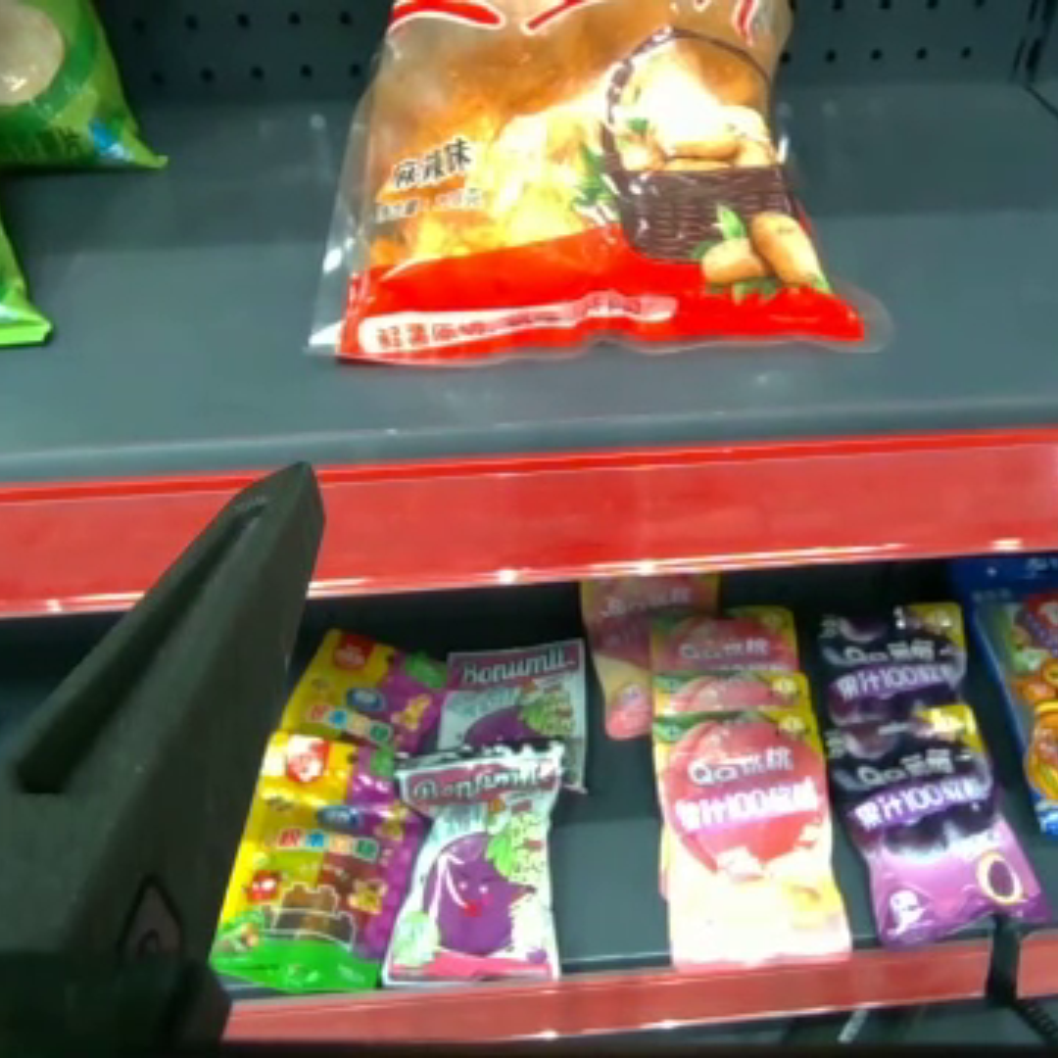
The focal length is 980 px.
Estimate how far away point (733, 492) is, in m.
0.30
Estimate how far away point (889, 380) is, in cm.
31.8
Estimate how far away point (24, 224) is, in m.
0.41
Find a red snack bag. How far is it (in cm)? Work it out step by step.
Pixel: (565, 216)
Edge pixels: (345, 182), (786, 182)
Apparent size = 786 - 345 = 441 px
True size ≈ 15.0 cm
Depth = focal length × true size / apparent size = 980 × 15.0 / 441 = 33.3 cm
